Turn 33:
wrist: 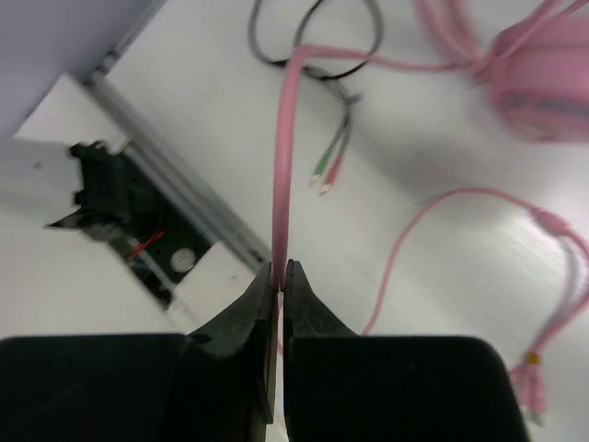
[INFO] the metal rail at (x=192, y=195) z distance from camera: 47 centimeters
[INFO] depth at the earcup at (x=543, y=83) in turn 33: 20 centimeters
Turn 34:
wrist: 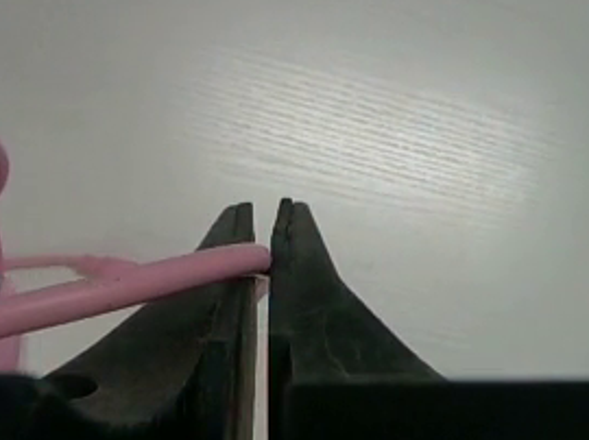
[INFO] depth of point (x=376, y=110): 40 centimeters
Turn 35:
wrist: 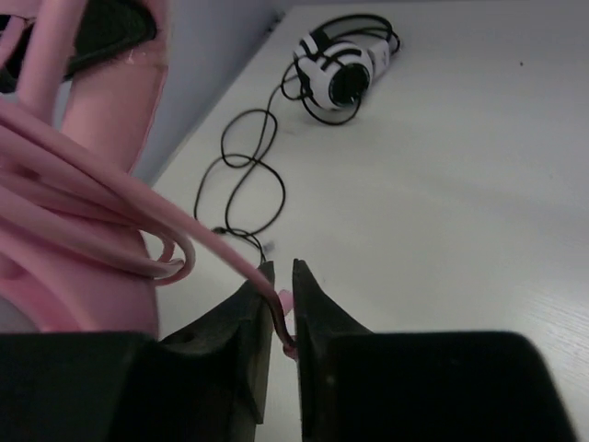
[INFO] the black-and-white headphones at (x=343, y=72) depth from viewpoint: 50 centimeters
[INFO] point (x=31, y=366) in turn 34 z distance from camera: 37 centimeters
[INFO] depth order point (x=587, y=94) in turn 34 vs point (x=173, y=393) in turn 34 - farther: point (x=587, y=94) in turn 34
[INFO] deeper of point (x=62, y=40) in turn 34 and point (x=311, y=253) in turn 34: point (x=62, y=40) in turn 34
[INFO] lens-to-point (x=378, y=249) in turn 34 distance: 40 centimeters
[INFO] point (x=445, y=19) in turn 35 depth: 57 centimeters
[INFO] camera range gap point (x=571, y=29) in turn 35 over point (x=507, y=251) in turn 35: 10 centimeters
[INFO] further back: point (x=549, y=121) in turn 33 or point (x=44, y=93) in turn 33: point (x=44, y=93) in turn 33
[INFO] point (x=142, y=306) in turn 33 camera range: 47 centimeters
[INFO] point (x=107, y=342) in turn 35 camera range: 3 centimeters
